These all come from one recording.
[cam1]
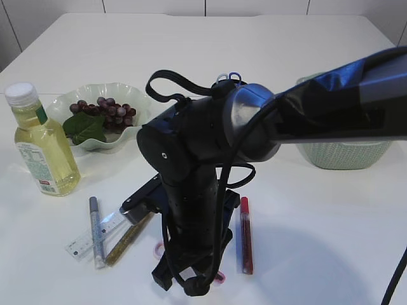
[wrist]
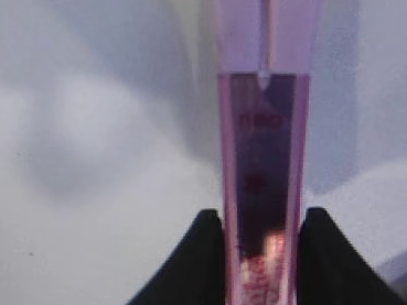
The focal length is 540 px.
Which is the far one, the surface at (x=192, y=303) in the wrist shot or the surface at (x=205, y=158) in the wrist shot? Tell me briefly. The surface at (x=205, y=158) in the wrist shot is more distant.
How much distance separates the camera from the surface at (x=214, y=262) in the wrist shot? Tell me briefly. 4 in.
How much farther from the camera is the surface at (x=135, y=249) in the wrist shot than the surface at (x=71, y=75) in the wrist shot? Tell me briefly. Roughly 1 in farther from the camera.
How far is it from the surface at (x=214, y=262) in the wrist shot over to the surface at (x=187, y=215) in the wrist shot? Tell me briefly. Roughly 2 in.
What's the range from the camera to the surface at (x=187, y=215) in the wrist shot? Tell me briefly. 6 in.
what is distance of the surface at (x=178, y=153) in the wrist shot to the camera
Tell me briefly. Estimated at 5 in.
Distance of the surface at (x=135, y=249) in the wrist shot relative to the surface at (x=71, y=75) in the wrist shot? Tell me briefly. Roughly 2 in in a straight line.
